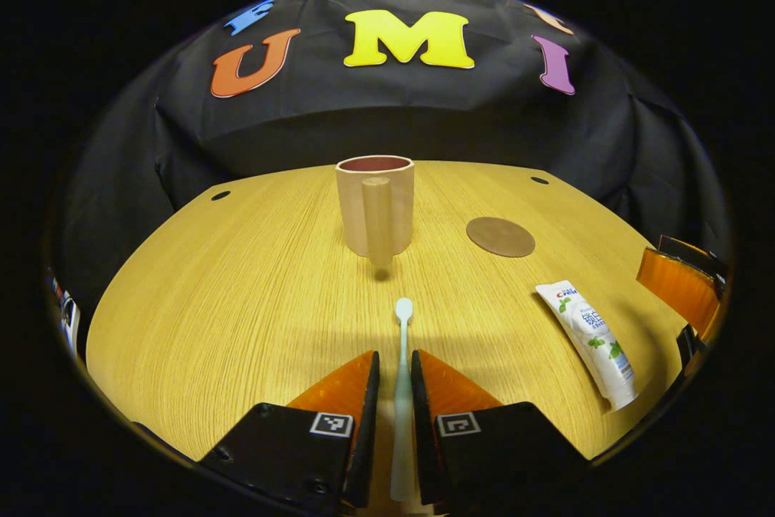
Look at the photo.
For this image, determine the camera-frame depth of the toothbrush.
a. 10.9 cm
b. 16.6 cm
a. 10.9 cm
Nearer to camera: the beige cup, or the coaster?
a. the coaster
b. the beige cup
b. the beige cup
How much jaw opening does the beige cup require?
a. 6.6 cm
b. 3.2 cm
a. 6.6 cm
